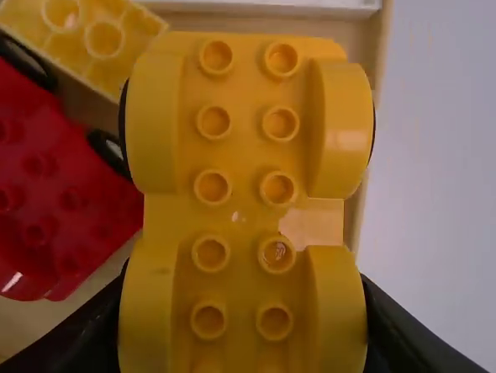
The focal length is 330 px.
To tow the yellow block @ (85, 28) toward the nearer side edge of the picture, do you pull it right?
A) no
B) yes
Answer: A)
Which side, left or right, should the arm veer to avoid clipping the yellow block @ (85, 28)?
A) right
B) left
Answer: A)
